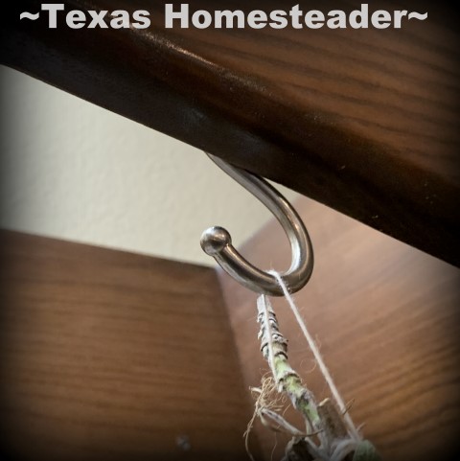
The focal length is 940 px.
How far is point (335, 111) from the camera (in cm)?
23.4
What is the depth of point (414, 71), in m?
0.250
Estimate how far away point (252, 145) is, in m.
0.237
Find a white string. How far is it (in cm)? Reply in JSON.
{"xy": [318, 358], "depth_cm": 24.1}
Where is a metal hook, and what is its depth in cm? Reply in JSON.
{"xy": [288, 223], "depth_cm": 28.0}
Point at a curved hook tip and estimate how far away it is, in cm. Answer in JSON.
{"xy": [215, 240], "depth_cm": 25.0}
